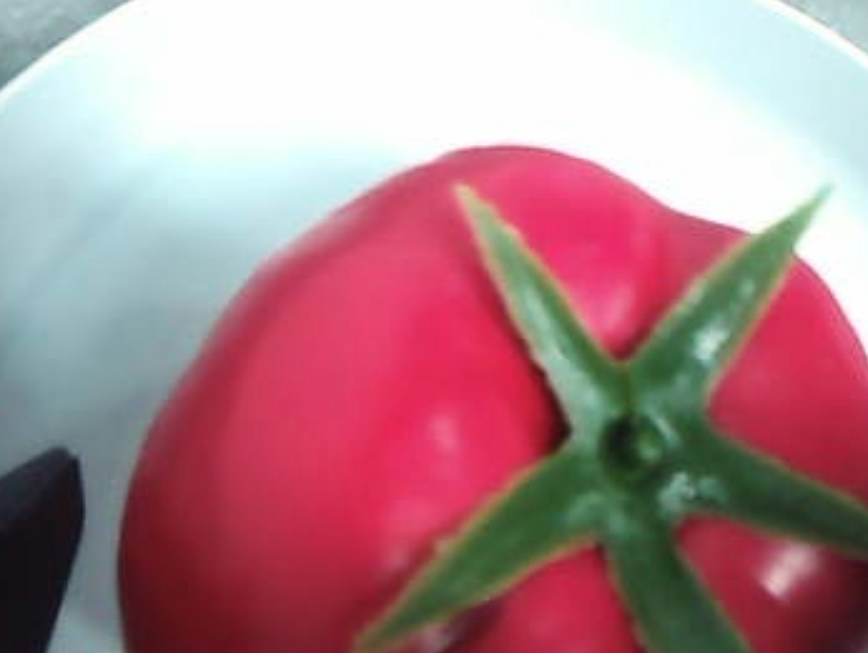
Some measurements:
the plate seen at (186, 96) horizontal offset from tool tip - 2 inches to the left
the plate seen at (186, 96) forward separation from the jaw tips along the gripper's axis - 2 inches
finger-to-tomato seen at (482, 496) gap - 1 inch
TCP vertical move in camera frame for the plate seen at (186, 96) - up
